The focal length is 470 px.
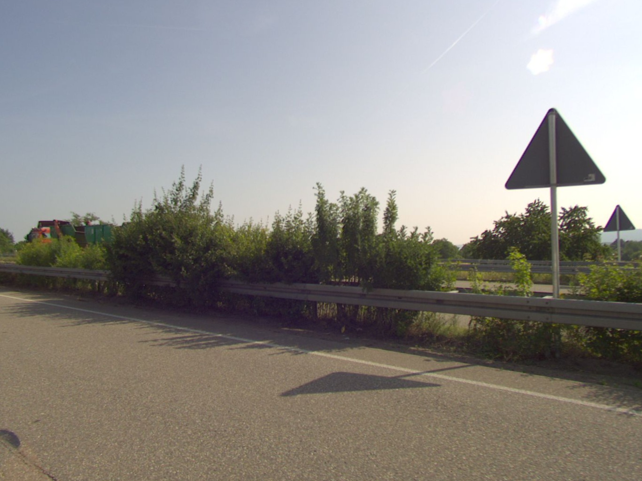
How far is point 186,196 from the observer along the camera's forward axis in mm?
11645

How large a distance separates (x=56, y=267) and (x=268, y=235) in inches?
397

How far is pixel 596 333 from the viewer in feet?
20.5

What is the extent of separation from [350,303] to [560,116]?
13.4 feet

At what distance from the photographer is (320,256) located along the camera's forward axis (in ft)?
26.9

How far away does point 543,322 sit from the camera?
6.36 meters

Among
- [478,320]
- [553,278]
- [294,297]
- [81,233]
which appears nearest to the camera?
[553,278]

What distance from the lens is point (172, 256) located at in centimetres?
1073

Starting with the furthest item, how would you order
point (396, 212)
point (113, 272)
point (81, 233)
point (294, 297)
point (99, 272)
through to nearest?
point (81, 233) → point (99, 272) → point (113, 272) → point (294, 297) → point (396, 212)

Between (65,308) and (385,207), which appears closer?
(385,207)

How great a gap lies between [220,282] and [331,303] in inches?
109

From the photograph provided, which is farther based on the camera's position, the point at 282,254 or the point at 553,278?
the point at 282,254

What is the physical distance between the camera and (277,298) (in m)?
9.01

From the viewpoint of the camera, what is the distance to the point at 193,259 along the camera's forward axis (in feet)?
32.2

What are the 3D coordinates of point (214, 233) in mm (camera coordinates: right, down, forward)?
(-2490, -151, 10833)

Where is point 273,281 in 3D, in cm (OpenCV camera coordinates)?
(-92, 76, 891)

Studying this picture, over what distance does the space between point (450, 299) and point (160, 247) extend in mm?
7319

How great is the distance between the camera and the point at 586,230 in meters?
51.8

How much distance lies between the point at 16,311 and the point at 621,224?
68.7 feet

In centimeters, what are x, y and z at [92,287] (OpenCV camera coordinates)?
(-685, 138, 1369)

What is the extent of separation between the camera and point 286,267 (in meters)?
8.92

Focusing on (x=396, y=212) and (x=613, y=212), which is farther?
(x=613, y=212)

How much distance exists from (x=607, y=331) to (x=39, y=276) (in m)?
17.0
